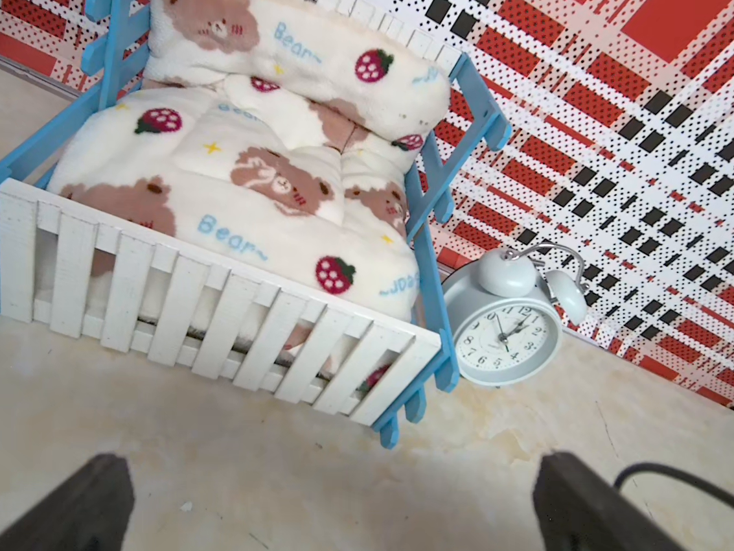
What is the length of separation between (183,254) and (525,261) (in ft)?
0.915

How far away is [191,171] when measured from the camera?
30.5 cm

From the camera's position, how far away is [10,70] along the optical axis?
16.10 inches

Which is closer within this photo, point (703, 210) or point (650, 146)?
point (650, 146)

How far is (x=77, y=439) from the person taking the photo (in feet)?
0.821

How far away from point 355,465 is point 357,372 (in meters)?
0.074

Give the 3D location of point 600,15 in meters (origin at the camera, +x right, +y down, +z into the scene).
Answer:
(0.227, -0.240, 0.431)

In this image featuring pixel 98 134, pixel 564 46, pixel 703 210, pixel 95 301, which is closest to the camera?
pixel 95 301

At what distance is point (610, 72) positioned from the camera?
18.44 inches

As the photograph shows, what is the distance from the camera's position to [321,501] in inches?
12.13

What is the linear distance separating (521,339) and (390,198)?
174mm

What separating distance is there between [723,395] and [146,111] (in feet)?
2.996

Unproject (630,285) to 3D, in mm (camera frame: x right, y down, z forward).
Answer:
(365, 10, 655)

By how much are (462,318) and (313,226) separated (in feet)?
0.531

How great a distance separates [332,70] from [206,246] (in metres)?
0.204

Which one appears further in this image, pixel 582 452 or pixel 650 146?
pixel 650 146

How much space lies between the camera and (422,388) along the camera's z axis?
321mm

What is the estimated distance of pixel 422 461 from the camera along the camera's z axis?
1.223 feet

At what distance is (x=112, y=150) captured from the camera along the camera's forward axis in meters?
0.292

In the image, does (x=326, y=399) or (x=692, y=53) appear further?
(x=692, y=53)

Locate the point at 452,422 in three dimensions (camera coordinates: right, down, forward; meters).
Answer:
(0.075, 0.122, 0.418)

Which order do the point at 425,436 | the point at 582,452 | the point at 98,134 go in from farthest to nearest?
the point at 582,452 → the point at 425,436 → the point at 98,134

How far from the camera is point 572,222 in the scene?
595 millimetres
